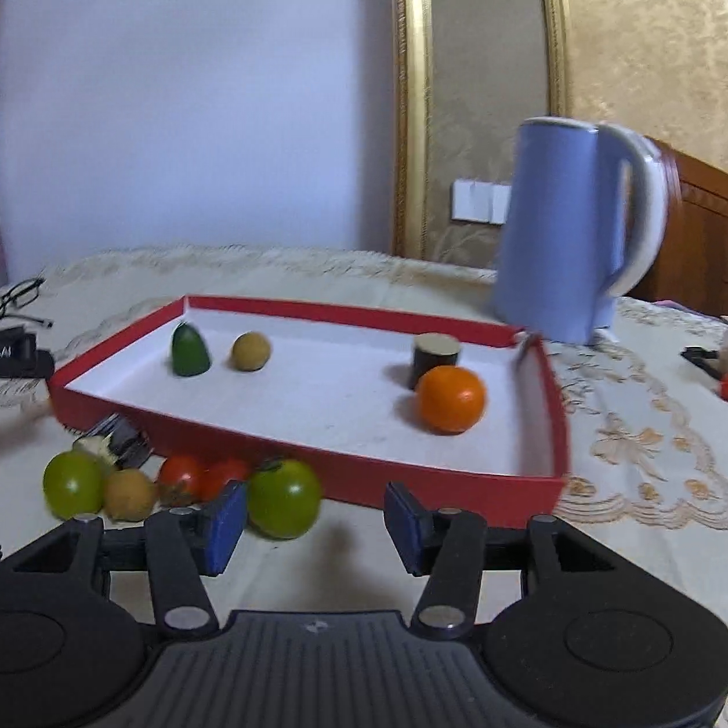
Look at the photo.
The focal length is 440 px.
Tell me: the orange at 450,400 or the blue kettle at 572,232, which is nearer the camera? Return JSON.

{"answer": "orange"}

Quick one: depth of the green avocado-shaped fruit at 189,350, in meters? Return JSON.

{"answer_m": 0.317}

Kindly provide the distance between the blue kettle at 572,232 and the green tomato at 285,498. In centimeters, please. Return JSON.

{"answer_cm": 37.0}

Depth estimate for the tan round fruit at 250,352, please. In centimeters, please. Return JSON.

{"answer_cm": 31.8}

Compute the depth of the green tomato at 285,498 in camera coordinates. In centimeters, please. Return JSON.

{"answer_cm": 17.7}

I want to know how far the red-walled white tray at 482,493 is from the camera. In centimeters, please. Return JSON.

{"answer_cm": 17.7}

